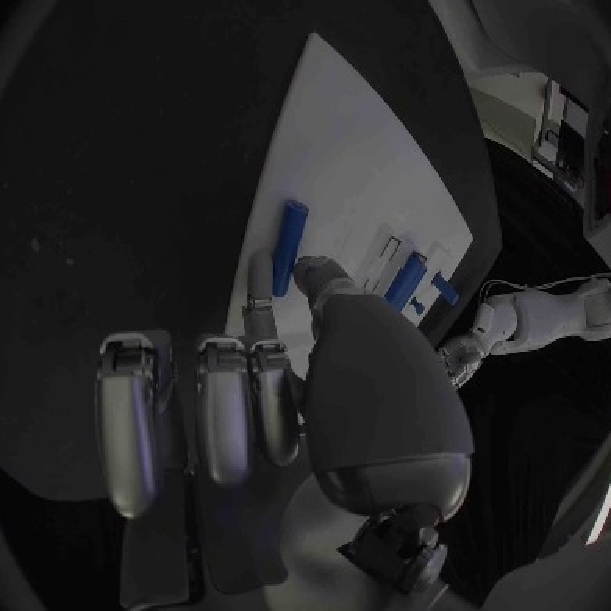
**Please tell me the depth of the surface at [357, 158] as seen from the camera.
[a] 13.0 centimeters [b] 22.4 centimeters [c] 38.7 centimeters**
[a] 13.0 centimeters

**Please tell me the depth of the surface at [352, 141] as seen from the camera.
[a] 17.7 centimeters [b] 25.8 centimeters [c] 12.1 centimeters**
[c] 12.1 centimeters

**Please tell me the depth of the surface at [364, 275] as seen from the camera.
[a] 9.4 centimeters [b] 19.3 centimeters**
[b] 19.3 centimeters

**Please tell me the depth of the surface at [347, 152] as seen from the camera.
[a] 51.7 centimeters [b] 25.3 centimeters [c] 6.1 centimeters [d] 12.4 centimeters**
[d] 12.4 centimeters

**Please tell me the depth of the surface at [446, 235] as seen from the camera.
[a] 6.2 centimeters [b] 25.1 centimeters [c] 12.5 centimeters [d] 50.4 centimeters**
[b] 25.1 centimeters

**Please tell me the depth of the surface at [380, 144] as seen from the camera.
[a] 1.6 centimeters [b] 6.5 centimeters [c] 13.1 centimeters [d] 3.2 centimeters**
[c] 13.1 centimeters

